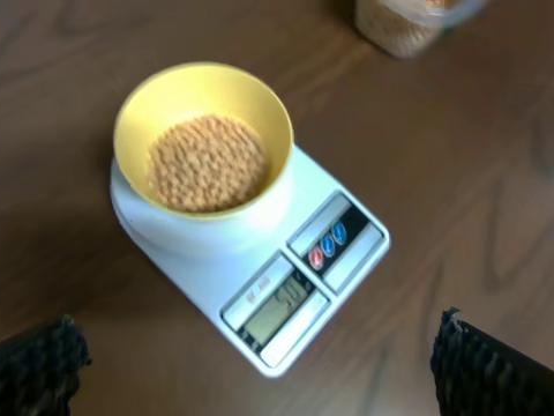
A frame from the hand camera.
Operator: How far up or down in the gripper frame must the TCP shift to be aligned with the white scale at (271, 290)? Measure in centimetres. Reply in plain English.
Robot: The up/down move of the end effector in its own frame that lines it up with the white scale at (271, 290) is 10.7 cm down.
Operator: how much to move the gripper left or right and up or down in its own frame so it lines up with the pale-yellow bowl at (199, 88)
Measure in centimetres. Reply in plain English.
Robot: The sideways and vertical offset from the gripper's axis to the pale-yellow bowl at (199, 88) is 4.8 cm left and 2.9 cm up.
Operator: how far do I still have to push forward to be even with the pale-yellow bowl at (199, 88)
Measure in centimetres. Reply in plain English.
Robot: The remaining forward travel before the fingers are even with the pale-yellow bowl at (199, 88) is 22.7 cm.
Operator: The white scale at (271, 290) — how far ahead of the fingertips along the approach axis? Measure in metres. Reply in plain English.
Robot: Counting only the direction the gripper points, the white scale at (271, 290) is ahead of the jaw tips by 0.155 m.
